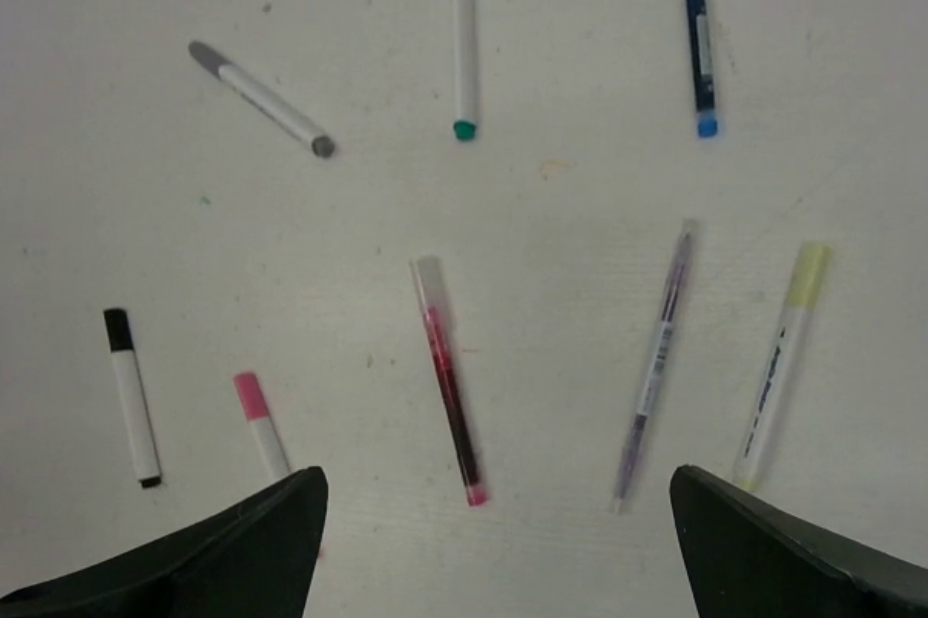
Once the photo is flipped left to right, which side of the frame holds the small dark pen cap at (117,322), left or right?
=> right
Suppose a robot must pull the small dark pen cap at (117,322), not push it, so it ends up further off-centre in the image. Which side of the small dark pen cap at (117,322) should the gripper hold, left or right?
=> left
